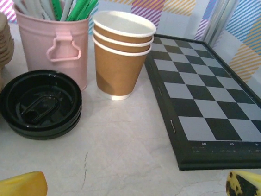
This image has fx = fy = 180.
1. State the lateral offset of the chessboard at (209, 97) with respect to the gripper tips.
0.12 metres to the right.
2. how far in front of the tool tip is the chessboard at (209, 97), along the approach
0.21 metres or so.
